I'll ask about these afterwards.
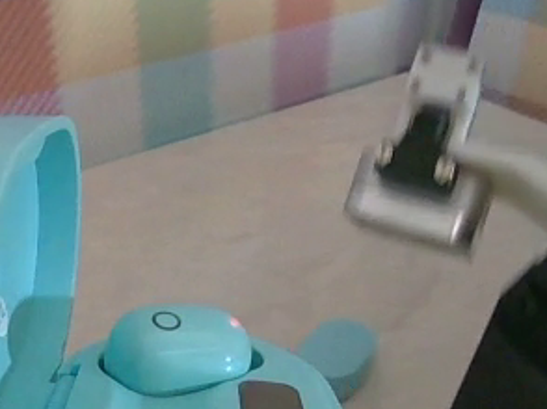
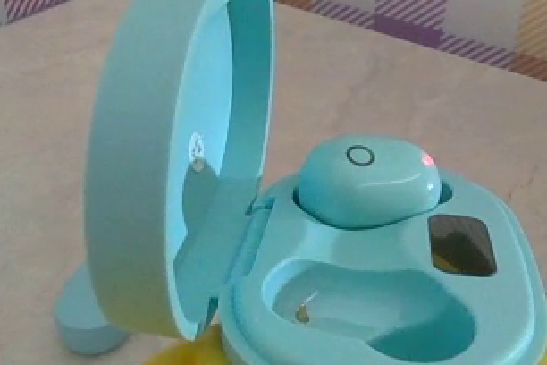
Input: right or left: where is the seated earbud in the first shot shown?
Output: left
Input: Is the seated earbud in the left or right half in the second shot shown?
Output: right
